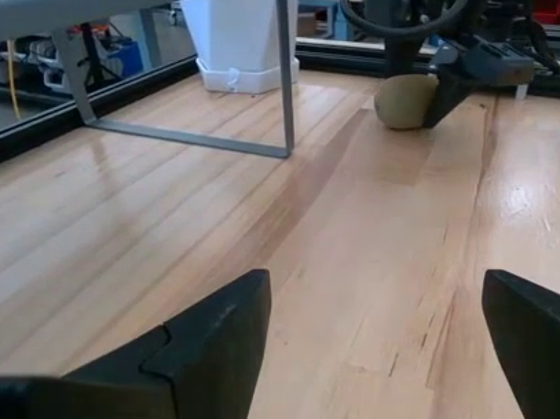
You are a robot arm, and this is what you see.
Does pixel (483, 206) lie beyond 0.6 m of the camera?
no

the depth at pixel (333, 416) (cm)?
about 18.3 cm

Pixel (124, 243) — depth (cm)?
about 29.9 cm

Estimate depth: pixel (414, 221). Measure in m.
about 0.297 m

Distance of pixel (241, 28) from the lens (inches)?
about 20.0 in

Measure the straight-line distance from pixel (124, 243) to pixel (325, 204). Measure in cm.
about 13.7 cm

